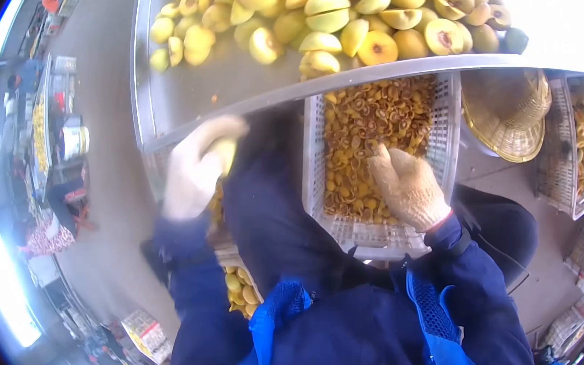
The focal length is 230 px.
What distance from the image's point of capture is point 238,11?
0.913 feet

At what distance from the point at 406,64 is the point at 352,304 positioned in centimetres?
35.6

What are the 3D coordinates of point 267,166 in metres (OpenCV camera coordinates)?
(-0.049, -0.033, 0.455)

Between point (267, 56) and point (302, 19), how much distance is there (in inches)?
3.26

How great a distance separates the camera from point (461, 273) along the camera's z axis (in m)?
0.242

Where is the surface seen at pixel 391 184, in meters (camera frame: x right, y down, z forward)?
(0.136, 0.003, 0.287)

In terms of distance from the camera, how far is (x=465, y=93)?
14.89 inches

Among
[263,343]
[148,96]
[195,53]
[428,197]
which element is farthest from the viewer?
[148,96]

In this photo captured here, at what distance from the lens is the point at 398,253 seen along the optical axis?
1.662 ft

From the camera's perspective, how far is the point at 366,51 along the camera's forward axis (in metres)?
0.289

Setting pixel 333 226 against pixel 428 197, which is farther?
pixel 333 226

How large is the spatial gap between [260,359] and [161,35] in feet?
2.037

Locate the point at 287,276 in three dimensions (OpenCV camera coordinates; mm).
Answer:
(-10, 178, 402)

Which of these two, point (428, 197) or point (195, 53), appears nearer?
point (428, 197)

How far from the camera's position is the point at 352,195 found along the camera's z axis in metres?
0.694

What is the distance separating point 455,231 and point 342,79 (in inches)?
10.79

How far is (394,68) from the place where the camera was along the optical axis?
26.6cm

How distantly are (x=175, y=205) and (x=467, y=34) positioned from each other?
20.09 inches

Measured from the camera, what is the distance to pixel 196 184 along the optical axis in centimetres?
24.9

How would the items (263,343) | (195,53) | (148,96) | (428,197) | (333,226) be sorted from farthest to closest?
(333,226)
(148,96)
(195,53)
(428,197)
(263,343)

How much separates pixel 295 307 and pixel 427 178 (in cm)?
31.7

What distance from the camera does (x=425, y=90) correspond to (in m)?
0.487

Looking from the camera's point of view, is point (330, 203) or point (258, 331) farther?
point (330, 203)
